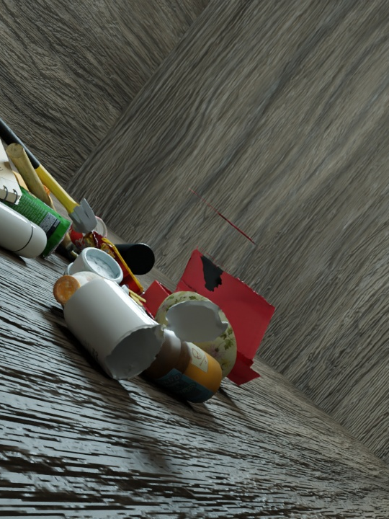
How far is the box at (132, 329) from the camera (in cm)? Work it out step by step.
Endpoints: (54, 287), (226, 328)
Physical size ≈ 19.3 cm
Apparent size = √((226 − 54)² + (328 − 287)²) = 177 px
Focal length ≈ 660 px
Depth = focal length × physical size ÷ apparent size = 660 × 19.3 ÷ 177 = 72.0 cm
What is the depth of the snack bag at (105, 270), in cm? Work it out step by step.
Endpoints: (78, 256), (144, 301)
Physical size ≈ 16.0 cm
Apparent size = √((144 − 78)² + (301 − 256)²) = 80 px
Depth = focal length × physical size ÷ apparent size = 660 × 16.0 ÷ 80 = 132.0 cm
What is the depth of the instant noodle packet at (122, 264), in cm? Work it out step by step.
Endpoints: (89, 233), (143, 291)
Physical size ≈ 14.6 cm
Apparent size = √((143 − 89)² + (291 − 233)²) = 79 px
Depth = focal length × physical size ÷ apparent size = 660 × 14.6 ÷ 79 = 122.0 cm
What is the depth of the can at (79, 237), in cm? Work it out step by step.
Endpoints: (70, 243), (106, 226)
Physical size ≈ 7.9 cm
Apparent size = √((106 − 70)² + (243 − 226)²) = 40 px
Depth = focal length × physical size ÷ apparent size = 660 × 7.9 ÷ 40 = 130.3 cm
